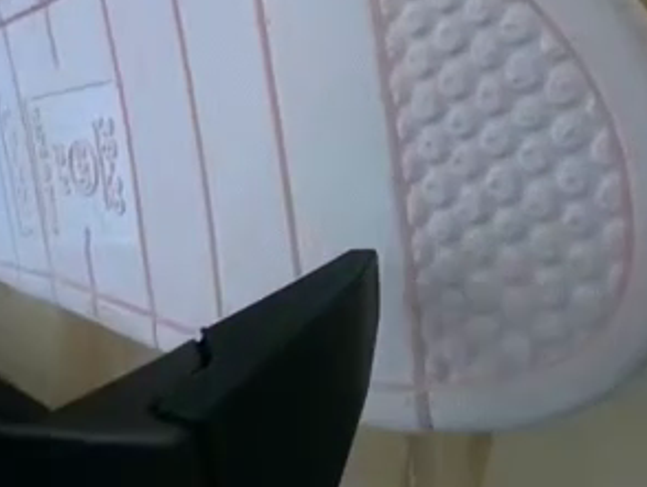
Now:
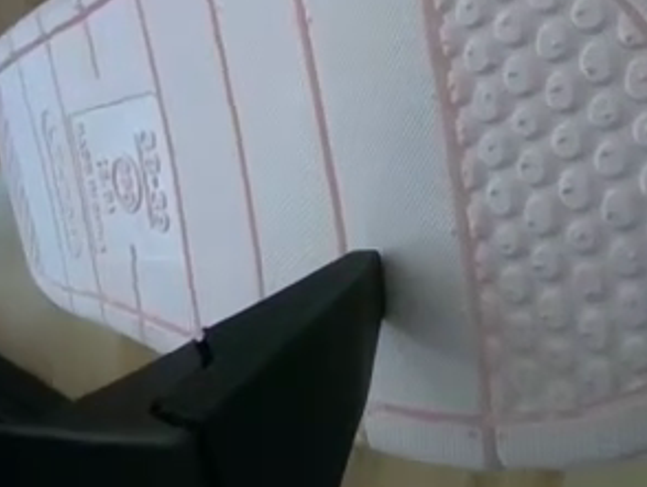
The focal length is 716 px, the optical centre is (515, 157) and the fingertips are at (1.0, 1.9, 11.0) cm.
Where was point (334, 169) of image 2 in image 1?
[286, 158]
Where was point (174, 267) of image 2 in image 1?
[129, 249]
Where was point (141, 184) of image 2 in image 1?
[98, 168]
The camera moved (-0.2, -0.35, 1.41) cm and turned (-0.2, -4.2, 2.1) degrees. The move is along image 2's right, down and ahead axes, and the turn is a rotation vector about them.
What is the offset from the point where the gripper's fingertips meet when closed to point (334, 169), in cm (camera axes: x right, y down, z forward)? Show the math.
Same point in image 1: (286, 158)
Lens distortion: small
With the camera's turn undone = (286, 158) rotated by (0.2, 4.2, -2.1) degrees = (343, 163)
Disparity in x = 343 - 334 = 9 px, too small to triangulate
Depth by eye: about 11.2 cm
Right of the camera = (x - centre x) * depth / focal length = (334 - 515) * 11.2 / 716 = -2.8 cm
Down from the camera = (y - centre y) * depth / focal length = (169 - 157) * 11.2 / 716 = 0.2 cm
Offset = (right, down, depth) - fingertips = (-2.8, 0.2, 11.2) - (1.0, 1.9, 11.0) = (-3.8, -1.7, 0.2) cm
Between the fingers? maybe
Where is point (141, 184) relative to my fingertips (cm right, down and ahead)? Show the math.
Same point in image 1: (98, 168)
Lens distortion: small
With the camera's turn undone = (98, 168) rotated by (0.2, 4.2, -2.1) degrees = (166, 179)
Disparity in x = 166 - 141 = 25 px
Pixels from centre = 166 - 515 = -349 px
Depth = (focal length * move right - pixels from centre * move ahead) / disparity = (716 * (-0.2) - (-349) * 1.41) / 25 = (-143.2 - (-492.09)) / 25 = 348.89 / 25 = 14.0 cm
Right of the camera = (x - centre x) * depth / focal length = (141 - 515) * 14.0 / 716 = -7.3 cm
Down from the camera = (y - centre y) * depth / focal length = (184 - 157) * 14.0 / 716 = 0.5 cm
Offset = (right, down, depth) - fingertips = (-7.3, 0.5, 14.0) - (1.0, 1.9, 11.0) = (-8.3, -1.4, 3.0) cm
Between the fingers? no
